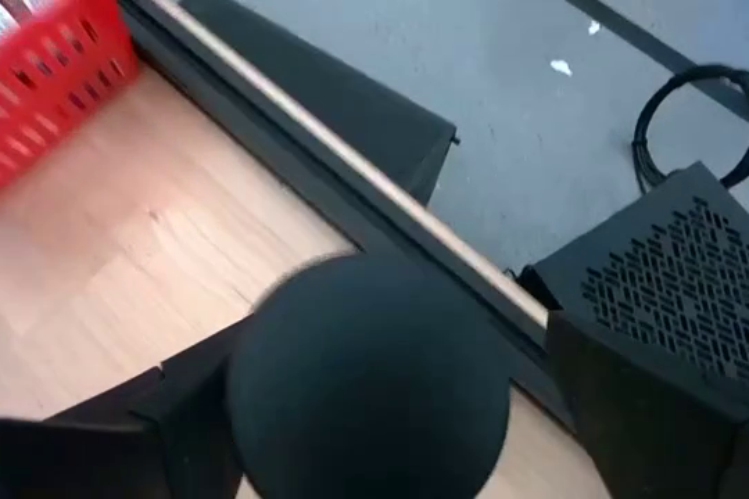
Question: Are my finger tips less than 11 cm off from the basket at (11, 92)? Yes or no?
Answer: no

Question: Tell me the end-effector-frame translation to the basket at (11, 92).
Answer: left 13.1 cm, then up 5.3 cm, then forward 6.4 cm

